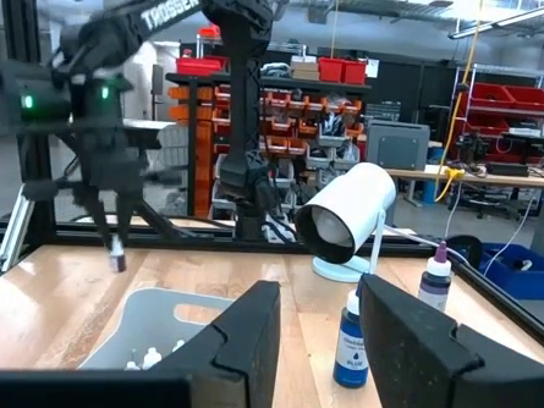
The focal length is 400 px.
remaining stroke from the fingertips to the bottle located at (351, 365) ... 20 centimeters.
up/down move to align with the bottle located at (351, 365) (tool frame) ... 20 centimeters down.
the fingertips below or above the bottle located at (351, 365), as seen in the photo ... Above.
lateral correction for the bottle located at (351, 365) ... Right.
